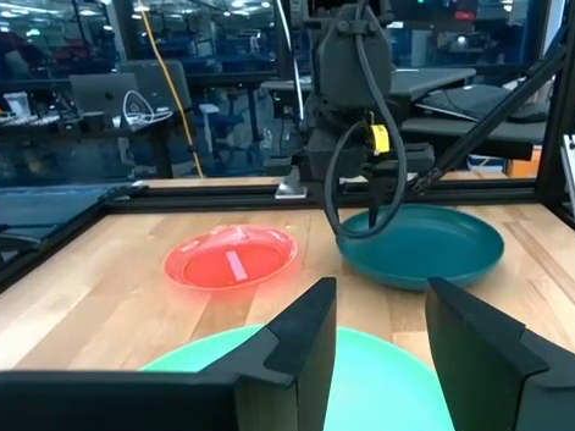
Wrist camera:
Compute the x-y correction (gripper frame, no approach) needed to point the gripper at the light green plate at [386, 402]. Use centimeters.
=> It's 2.0 centimeters to the right and 16.0 centimeters down.
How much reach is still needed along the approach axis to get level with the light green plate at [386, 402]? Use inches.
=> I'd say 4.9 inches.
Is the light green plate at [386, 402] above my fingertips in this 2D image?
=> No.
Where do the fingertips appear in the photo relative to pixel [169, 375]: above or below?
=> In the photo, the fingertips are above pixel [169, 375].
